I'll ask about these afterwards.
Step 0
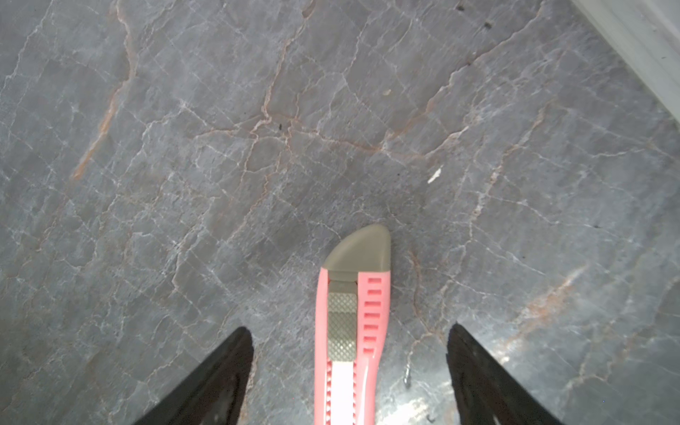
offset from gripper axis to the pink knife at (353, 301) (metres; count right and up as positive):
+0.004, +0.004
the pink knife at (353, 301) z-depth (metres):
0.109
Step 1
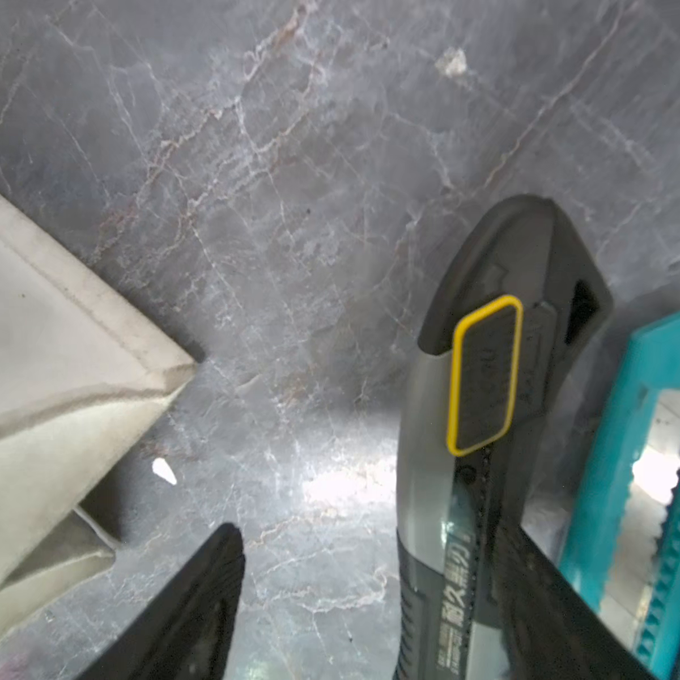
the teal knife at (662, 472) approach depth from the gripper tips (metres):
0.007
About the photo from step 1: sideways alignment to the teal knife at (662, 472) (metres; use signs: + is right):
+0.073
